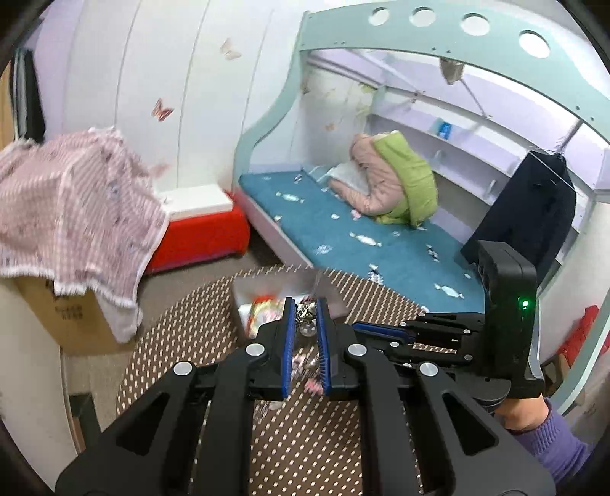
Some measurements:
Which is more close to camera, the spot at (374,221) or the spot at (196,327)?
the spot at (196,327)
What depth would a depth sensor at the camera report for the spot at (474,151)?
4.0 ft
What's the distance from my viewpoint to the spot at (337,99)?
5.0 ft
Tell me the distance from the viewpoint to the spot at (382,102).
5.6 ft
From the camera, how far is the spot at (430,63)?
4.0 ft
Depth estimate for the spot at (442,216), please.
5.1 ft
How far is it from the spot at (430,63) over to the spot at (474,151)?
2.7 ft
